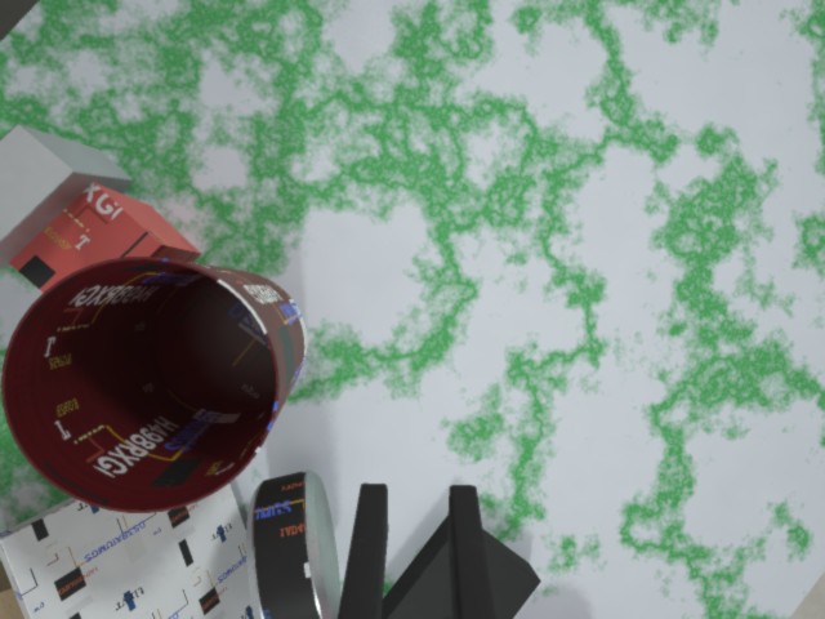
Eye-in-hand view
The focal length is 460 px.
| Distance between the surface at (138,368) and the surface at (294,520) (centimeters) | 12.2 |
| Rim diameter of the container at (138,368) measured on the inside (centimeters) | 9.1 |
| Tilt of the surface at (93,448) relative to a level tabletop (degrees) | 90 |
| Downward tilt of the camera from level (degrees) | 81 |
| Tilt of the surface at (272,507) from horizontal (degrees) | 62 |
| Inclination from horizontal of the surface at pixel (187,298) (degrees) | 0 |
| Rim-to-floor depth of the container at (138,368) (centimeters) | 12.7 |
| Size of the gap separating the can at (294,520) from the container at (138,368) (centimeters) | 3.3 |
